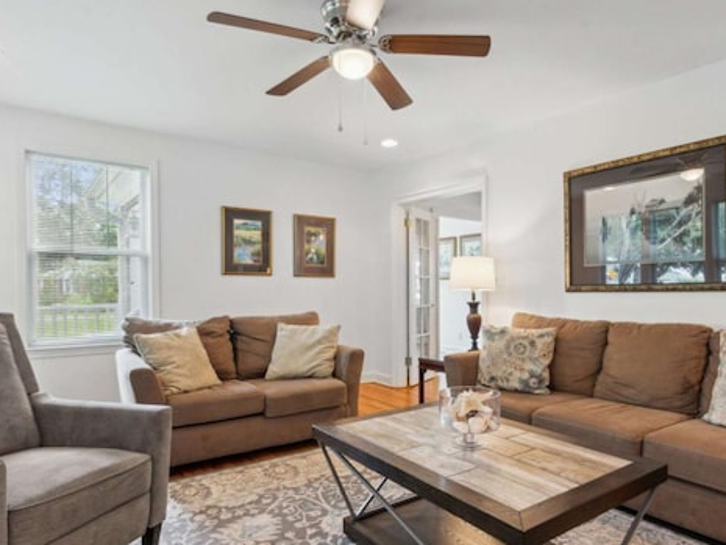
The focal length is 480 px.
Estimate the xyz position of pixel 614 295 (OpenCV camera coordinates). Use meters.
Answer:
(1.77, 0.16, 3.22)

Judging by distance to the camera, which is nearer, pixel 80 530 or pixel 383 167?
pixel 80 530

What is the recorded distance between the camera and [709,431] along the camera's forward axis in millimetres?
2018

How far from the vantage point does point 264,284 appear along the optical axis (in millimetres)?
4901

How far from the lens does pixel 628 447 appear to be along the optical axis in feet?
6.90

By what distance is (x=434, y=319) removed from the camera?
5633mm

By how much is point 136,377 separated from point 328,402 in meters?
1.23

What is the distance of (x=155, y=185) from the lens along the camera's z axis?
4347 millimetres

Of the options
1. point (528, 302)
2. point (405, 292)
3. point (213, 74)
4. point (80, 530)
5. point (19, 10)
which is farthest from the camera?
point (405, 292)

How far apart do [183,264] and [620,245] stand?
3606mm

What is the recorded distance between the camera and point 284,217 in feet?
16.5

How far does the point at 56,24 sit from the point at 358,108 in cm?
182

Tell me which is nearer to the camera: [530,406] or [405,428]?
[405,428]

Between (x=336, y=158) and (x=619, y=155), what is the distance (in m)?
2.80

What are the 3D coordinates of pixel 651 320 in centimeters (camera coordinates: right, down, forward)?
(192, 32, 301)

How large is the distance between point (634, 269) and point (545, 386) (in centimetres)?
102

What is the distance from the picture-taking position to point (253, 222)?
484 cm

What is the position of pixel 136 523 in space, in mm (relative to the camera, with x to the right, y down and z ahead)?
(-881, 990, 1938)

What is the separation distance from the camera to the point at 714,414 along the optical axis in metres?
2.15

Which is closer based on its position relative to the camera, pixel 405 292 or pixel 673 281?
pixel 673 281

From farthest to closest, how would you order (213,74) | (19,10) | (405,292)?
(405,292), (213,74), (19,10)

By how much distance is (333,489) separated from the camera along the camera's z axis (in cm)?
261

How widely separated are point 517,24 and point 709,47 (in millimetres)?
1152
